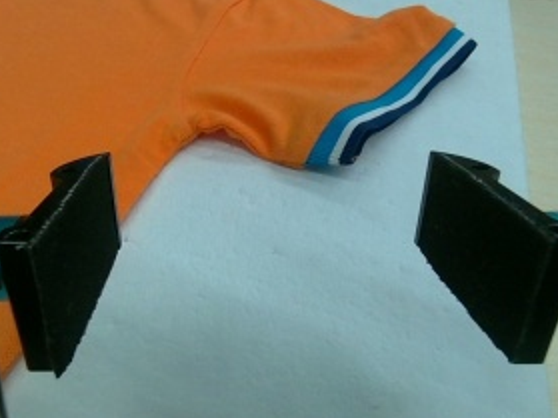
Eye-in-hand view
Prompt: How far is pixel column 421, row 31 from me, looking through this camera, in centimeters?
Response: The camera is 24.6 cm from pixel column 421, row 31.

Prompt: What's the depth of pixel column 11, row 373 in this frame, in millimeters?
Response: 115 mm from the camera.

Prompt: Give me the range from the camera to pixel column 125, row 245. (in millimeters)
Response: That's 149 mm.

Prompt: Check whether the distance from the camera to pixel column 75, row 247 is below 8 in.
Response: Yes.

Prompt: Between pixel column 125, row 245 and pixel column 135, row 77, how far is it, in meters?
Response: Around 0.106 m, point to point.

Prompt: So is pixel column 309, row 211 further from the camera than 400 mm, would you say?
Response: No.

